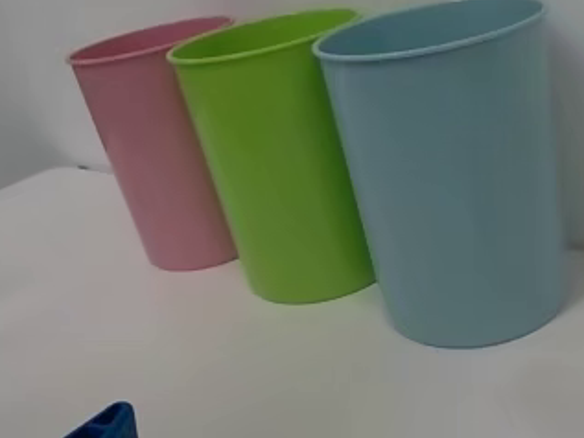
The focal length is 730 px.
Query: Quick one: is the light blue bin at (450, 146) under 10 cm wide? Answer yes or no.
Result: no
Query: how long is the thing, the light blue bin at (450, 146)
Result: 26.5 cm
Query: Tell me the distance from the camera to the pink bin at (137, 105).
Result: 65.4 cm
